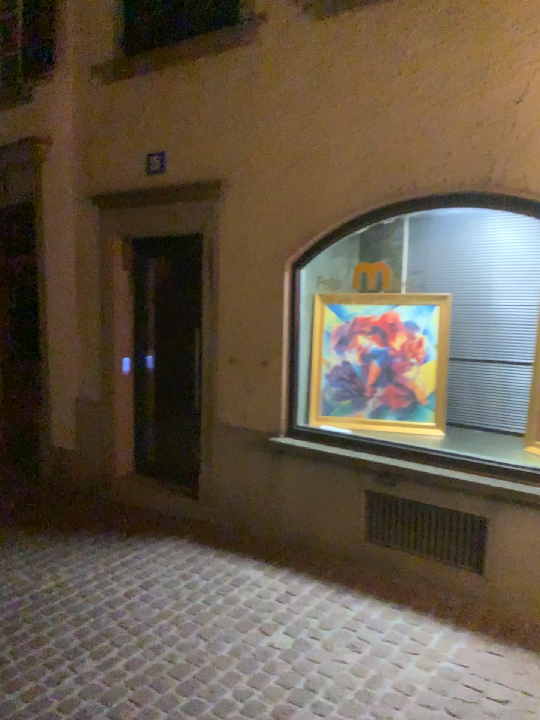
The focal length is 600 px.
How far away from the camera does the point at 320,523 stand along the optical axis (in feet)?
12.3

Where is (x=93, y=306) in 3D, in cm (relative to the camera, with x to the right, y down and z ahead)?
(-143, -37, 489)

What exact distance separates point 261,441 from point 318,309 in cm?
96

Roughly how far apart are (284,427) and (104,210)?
230cm

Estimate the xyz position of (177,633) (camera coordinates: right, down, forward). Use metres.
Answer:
(-0.44, 1.35, 2.91)

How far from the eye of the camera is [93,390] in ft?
16.1

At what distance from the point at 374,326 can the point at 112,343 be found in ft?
6.90

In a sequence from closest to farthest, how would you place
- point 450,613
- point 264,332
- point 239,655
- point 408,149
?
point 239,655 < point 450,613 < point 408,149 < point 264,332

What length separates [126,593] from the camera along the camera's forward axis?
10.8 feet

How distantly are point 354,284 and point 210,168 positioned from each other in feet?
4.36

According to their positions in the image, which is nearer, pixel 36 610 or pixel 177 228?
pixel 36 610

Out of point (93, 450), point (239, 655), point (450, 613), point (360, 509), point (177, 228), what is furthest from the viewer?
point (93, 450)

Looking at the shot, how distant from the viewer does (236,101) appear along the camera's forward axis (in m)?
3.93

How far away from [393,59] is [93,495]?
376 cm

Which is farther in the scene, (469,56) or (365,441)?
(365,441)

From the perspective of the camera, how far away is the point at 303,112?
3.63 metres

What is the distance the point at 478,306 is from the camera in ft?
13.2

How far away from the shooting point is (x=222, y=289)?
4.09 m

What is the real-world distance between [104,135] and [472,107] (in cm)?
296

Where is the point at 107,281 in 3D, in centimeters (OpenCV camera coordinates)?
(-129, -56, 480)

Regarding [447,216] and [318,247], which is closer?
[318,247]

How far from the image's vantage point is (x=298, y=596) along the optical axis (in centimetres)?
322

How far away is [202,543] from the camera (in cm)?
400
